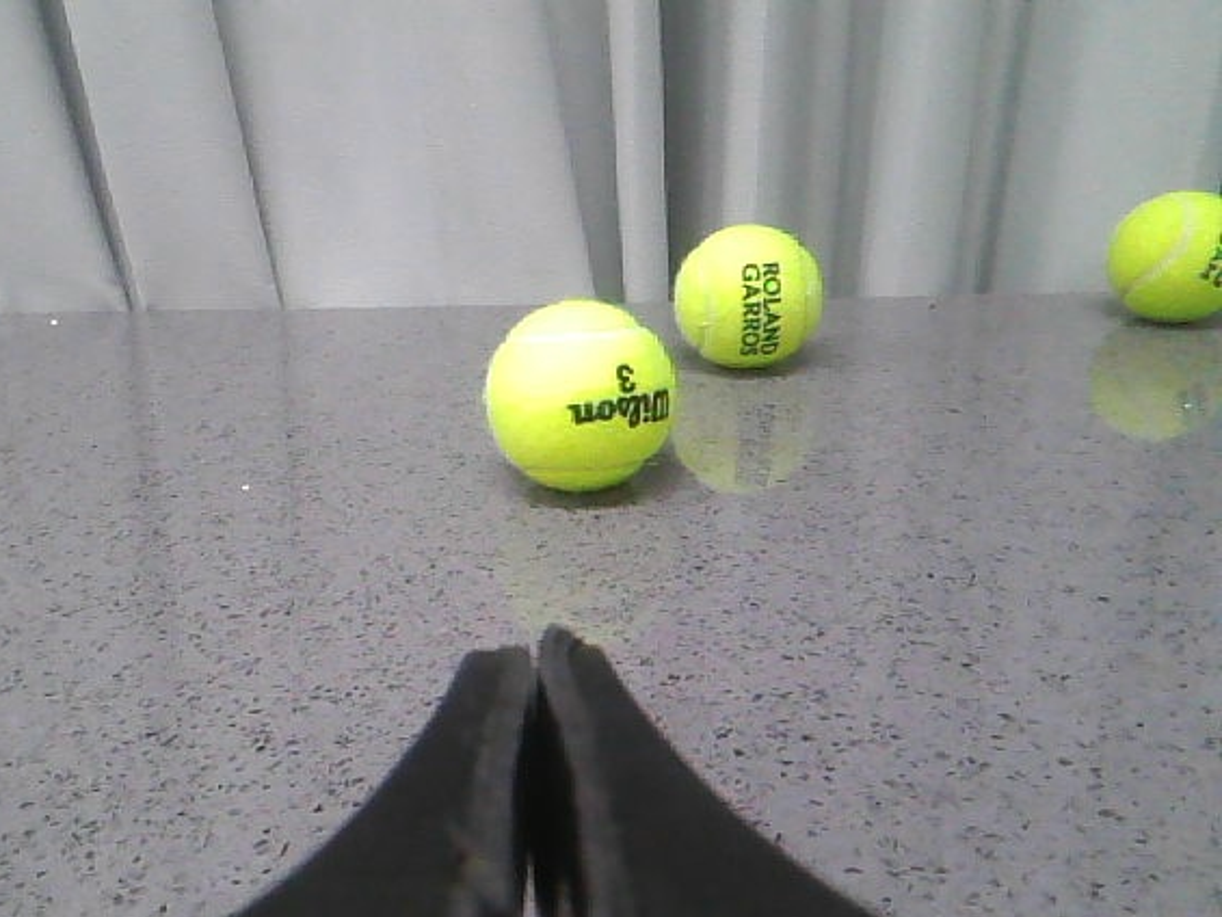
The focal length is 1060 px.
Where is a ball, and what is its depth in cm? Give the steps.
Position in the image: (1166, 243)
Opposite edges: (1164, 195), (1164, 321)
Size in the image = 321 − 195 = 126 px
Physical size ≈ 6.2 cm
Depth = focal length × physical size ÷ size in the image = 1060 × 6.2 ÷ 126 = 52.2 cm
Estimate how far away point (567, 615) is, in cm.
30.8
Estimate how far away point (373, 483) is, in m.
0.403
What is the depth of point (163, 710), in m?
0.274
